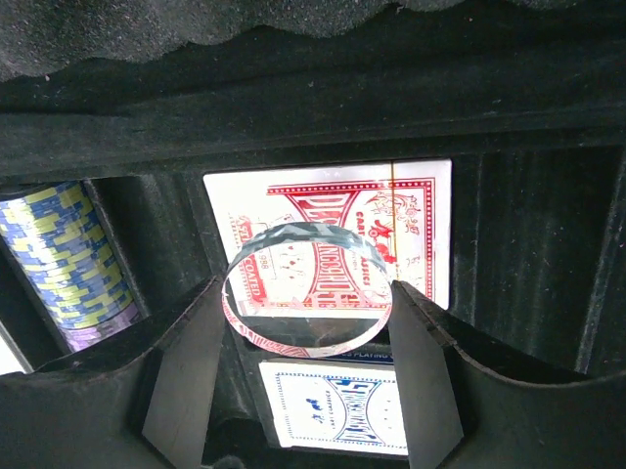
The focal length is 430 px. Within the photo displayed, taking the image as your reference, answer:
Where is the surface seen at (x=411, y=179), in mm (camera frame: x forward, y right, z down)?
(145, 34, -19)

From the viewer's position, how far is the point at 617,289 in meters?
0.162

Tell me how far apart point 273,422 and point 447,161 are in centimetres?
17.2

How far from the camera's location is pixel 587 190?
0.461 ft

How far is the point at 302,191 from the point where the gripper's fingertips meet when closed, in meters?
0.034

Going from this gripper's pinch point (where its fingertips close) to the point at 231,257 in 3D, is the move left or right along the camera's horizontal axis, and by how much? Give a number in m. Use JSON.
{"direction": "left", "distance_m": 0.032}

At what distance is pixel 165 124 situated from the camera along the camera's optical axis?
0.113 metres

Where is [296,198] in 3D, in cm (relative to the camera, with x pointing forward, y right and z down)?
(15.7, -0.6, -1.3)

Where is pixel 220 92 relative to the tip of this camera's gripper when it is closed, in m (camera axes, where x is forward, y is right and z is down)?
(-0.042, -0.021, -0.054)

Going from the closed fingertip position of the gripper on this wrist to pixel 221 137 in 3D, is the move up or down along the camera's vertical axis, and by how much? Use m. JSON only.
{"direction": "up", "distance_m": 0.043}

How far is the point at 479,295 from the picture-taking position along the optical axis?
16.8 cm

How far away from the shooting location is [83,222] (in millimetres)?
176

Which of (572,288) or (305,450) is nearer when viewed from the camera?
(572,288)

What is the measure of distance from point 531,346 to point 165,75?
174 mm

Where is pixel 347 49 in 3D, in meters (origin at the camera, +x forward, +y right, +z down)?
(0.108, 0.009, -0.048)

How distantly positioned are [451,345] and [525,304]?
0.340ft

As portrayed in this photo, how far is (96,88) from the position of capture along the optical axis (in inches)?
4.95

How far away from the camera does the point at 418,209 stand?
0.495ft

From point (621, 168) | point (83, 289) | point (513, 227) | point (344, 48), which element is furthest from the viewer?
point (83, 289)

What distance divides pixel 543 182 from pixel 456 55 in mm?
70

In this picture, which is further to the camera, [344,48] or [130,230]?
[130,230]

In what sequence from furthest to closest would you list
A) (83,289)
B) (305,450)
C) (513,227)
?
(305,450)
(83,289)
(513,227)

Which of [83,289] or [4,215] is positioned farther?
[83,289]

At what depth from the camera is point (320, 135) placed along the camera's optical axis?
108 mm

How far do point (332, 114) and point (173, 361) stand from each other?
0.216 feet

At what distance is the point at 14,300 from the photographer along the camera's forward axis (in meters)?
0.196

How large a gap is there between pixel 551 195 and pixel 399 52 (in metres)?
0.080
